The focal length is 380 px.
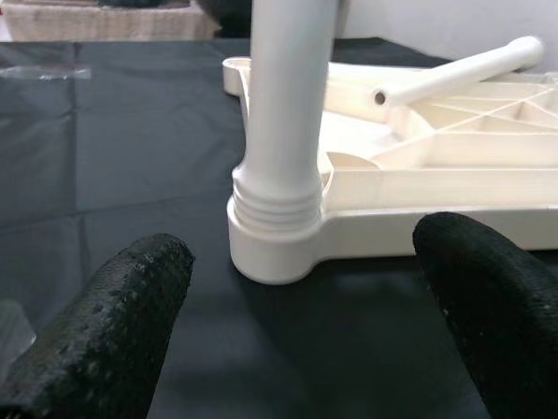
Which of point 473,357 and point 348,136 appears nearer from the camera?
point 473,357

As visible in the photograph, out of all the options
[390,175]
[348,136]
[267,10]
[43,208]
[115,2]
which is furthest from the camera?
[115,2]

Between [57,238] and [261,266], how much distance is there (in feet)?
0.411

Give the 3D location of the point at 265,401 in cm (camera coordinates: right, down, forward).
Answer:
(-0.5, 7.7, 15.1)

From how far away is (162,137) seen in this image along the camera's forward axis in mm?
344

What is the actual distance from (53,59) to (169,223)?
0.438 metres

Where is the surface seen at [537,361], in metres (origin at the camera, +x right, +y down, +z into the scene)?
(0.042, 0.024, 0.060)

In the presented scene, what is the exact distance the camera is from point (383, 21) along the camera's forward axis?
2.733 ft

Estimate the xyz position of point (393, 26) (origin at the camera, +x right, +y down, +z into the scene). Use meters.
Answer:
(0.247, -0.396, 0.816)

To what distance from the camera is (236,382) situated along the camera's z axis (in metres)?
0.157

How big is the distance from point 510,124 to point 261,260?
9.93 inches

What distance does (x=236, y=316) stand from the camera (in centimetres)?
18.5

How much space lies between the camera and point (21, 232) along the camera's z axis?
0.227 metres

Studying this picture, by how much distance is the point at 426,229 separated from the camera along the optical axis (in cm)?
9.5

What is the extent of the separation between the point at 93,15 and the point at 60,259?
0.949 meters

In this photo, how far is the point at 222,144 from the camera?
0.341 meters

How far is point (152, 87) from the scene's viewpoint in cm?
45.3

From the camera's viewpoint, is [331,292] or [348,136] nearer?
[331,292]

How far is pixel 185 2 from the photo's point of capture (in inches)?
41.68

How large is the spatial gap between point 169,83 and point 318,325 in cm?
38.9

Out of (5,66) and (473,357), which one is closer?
(473,357)

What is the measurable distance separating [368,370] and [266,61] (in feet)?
0.450

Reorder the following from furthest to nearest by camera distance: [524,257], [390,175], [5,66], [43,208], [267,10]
[5,66] → [43,208] → [390,175] → [267,10] → [524,257]
